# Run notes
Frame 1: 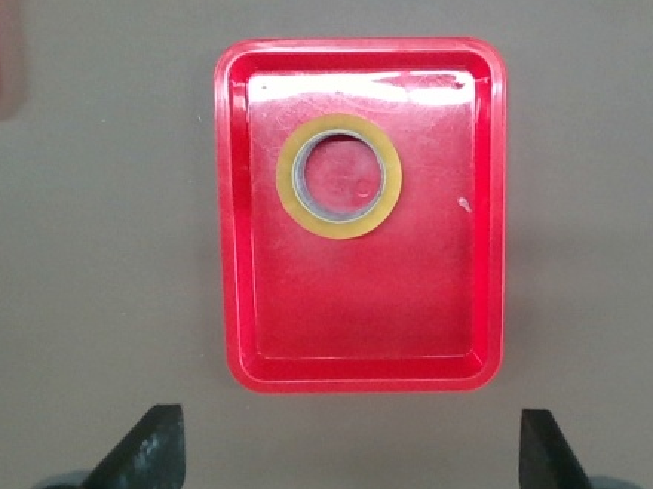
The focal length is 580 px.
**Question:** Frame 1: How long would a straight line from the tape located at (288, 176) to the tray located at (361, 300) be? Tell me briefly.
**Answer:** 0.147 metres

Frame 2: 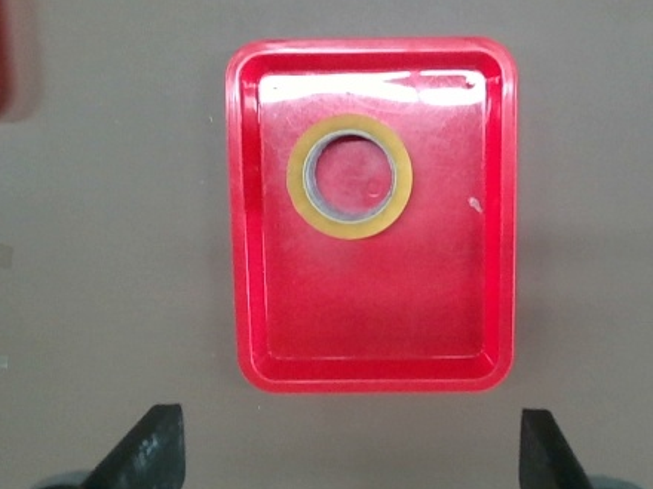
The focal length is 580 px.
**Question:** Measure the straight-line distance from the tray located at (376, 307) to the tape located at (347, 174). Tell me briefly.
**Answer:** 0.135 metres

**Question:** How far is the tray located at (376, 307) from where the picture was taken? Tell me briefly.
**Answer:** The camera is 0.573 metres from the tray located at (376, 307).

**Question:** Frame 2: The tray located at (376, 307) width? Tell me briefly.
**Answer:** I'd say 0.266 metres.

